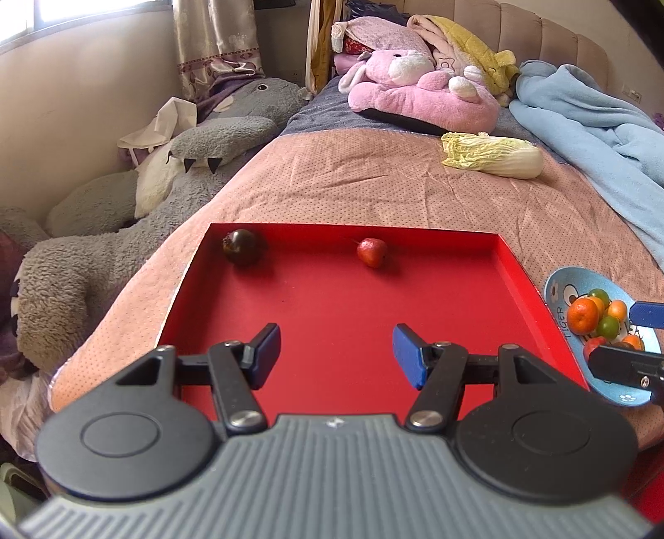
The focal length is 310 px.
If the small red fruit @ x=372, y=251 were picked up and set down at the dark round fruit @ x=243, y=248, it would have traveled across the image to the left.
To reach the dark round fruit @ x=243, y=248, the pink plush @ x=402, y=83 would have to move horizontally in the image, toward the left.
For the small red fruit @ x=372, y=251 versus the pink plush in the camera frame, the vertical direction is down.
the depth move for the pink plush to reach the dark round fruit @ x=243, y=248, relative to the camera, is closer
